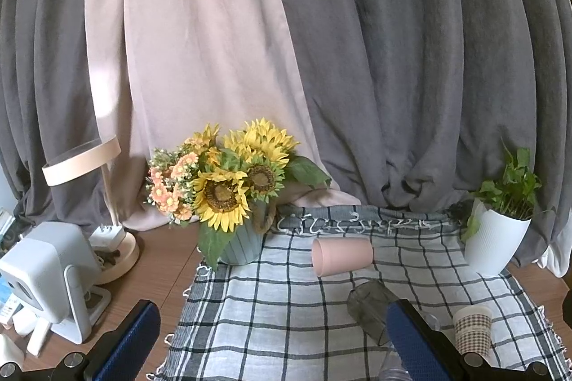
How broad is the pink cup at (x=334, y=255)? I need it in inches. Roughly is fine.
3
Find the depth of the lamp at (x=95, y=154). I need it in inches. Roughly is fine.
16
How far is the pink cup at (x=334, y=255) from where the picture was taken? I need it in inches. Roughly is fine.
20
